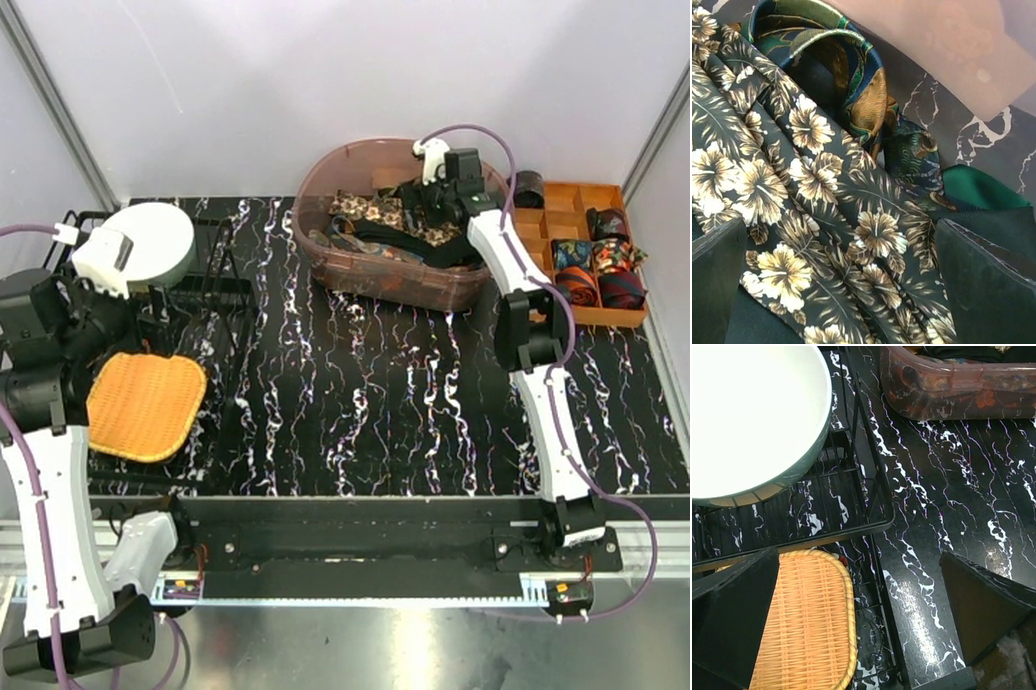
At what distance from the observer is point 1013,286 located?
0.273 ft

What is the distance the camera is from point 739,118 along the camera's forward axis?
0.155 meters

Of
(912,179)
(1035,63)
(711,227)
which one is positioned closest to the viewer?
(1035,63)

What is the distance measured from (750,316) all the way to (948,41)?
15.3 cm

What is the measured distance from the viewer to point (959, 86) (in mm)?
167

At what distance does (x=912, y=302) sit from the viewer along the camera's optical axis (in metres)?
0.155

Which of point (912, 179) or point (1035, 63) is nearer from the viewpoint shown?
point (1035, 63)

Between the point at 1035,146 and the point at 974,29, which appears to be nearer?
the point at 974,29

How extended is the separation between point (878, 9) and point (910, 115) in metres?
0.077

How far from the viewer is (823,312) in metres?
0.148

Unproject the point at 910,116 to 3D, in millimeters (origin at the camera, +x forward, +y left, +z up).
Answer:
(222, -29, 36)

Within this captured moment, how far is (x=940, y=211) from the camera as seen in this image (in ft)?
0.545

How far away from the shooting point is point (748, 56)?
0.164 m

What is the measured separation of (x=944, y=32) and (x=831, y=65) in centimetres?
7.7

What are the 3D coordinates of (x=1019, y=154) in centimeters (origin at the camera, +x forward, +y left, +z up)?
(22.5, -10.0, 1.2)

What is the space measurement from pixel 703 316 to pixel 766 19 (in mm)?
147

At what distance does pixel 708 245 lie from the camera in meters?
0.109

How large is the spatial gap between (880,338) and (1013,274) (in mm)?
85

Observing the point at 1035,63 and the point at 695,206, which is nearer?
the point at 1035,63

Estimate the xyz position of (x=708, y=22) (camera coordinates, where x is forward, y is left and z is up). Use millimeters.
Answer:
(176, 83, 79)

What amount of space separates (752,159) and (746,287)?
0.059 meters

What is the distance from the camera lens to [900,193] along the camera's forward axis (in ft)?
0.498

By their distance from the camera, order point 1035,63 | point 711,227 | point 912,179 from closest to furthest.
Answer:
point 1035,63 → point 711,227 → point 912,179
